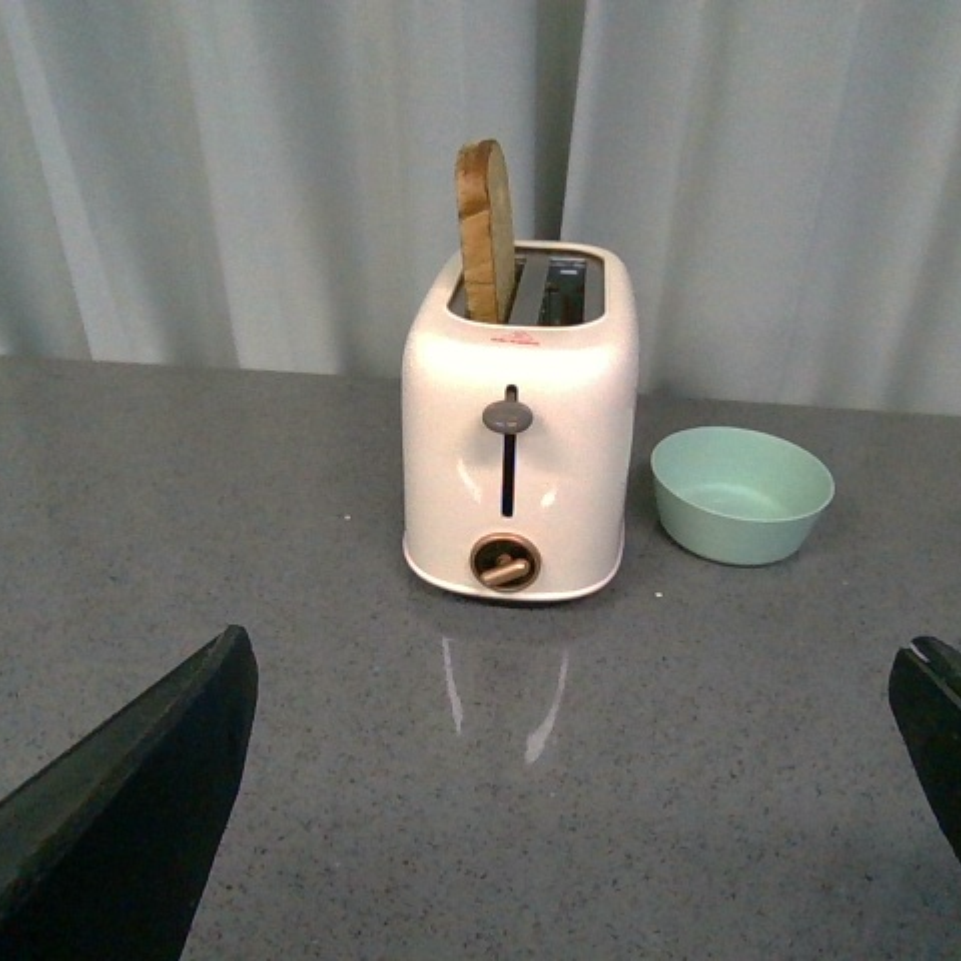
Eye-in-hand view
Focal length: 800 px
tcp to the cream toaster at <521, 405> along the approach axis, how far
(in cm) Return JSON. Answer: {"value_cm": 27.6}
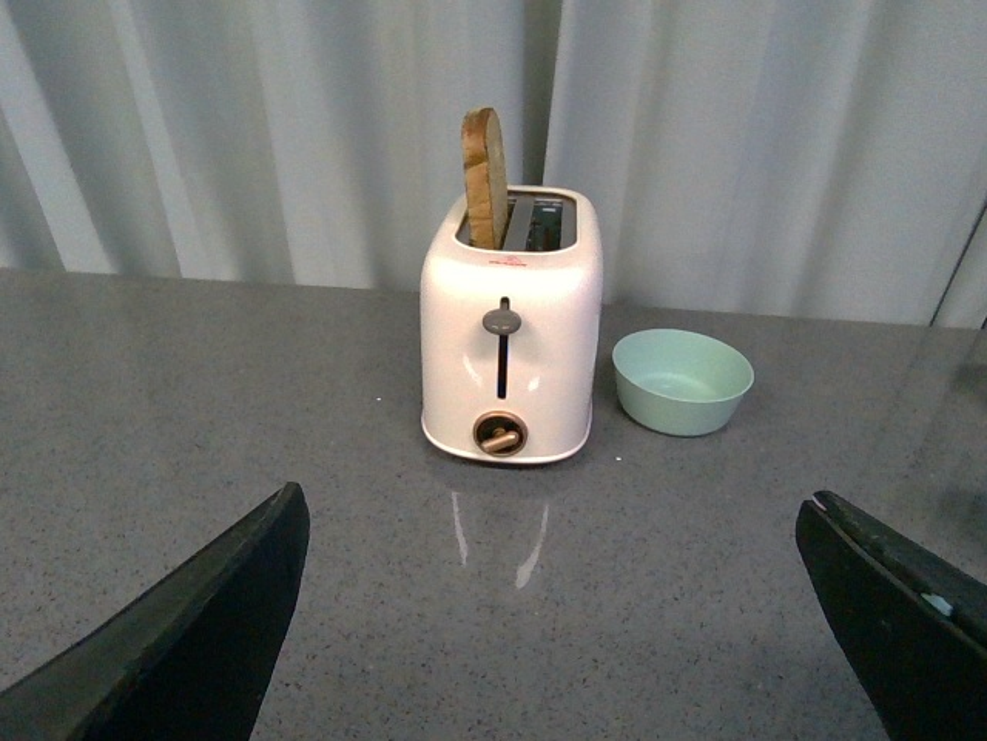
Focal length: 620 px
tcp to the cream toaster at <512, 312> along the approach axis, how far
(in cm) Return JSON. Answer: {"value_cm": 27.6}
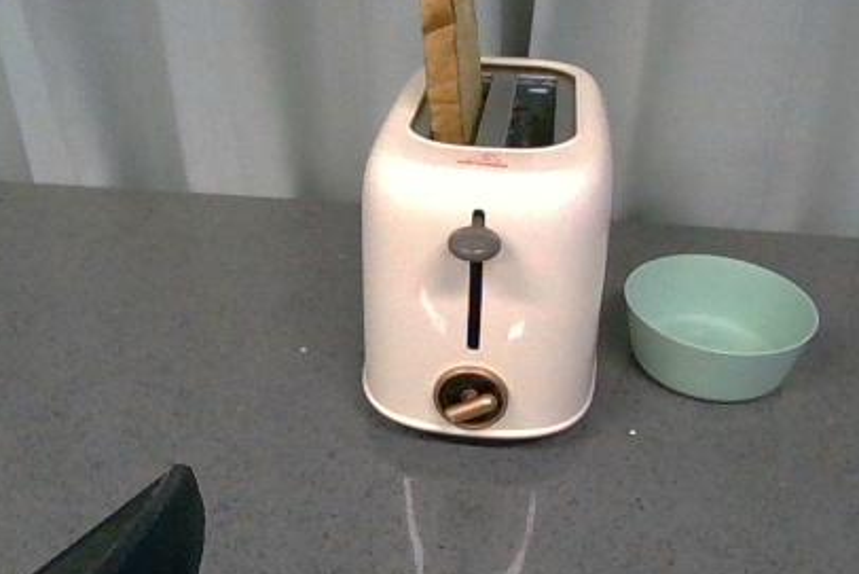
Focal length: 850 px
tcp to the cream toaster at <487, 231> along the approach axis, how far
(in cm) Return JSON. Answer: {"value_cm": 27.7}
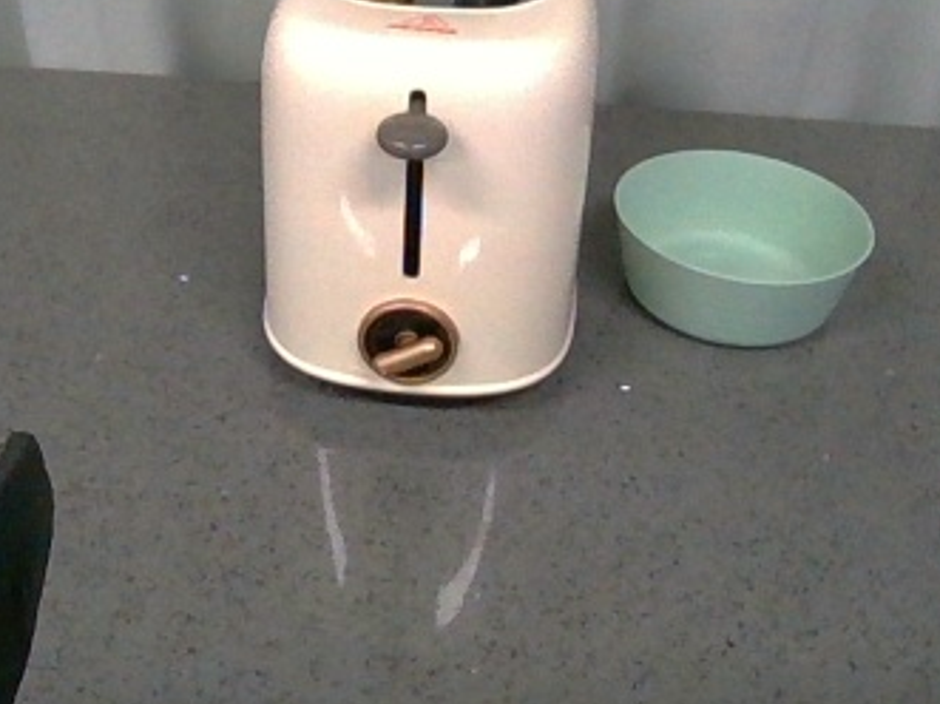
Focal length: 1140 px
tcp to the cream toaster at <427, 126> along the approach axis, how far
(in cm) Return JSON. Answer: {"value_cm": 27.5}
